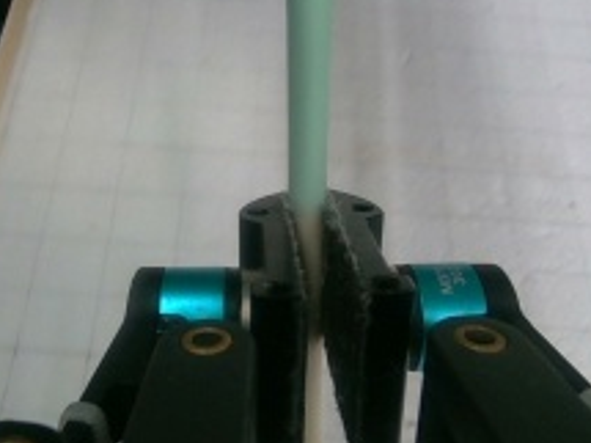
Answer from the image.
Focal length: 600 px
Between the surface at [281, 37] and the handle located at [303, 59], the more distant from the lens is the surface at [281, 37].
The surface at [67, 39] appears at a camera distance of 240 mm.
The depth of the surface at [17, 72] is 231 mm.
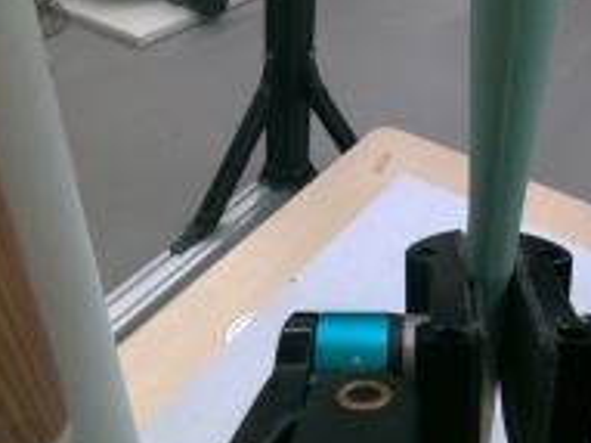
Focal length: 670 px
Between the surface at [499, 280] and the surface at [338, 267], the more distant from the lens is the surface at [338, 267].
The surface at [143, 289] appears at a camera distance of 1433 mm.
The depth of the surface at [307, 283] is 564 mm.
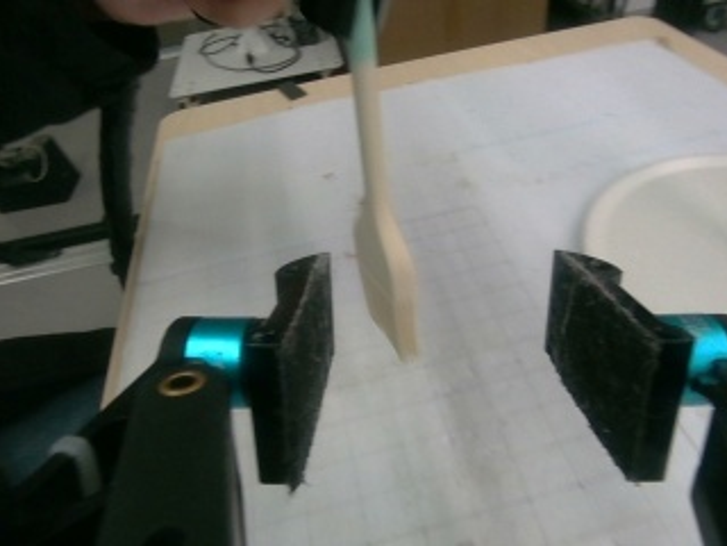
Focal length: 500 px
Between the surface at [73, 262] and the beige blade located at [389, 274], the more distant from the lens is the surface at [73, 262].
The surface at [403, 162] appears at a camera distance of 399 mm.
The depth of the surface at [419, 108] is 459 mm.
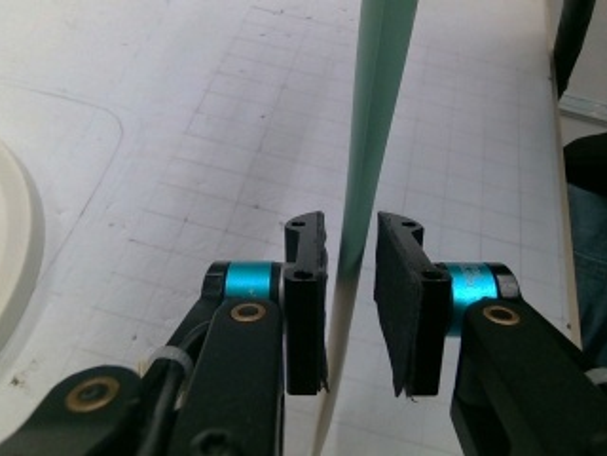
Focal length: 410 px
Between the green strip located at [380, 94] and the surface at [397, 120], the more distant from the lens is the surface at [397, 120].
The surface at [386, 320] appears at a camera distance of 99 mm.
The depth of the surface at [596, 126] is 1244 mm.
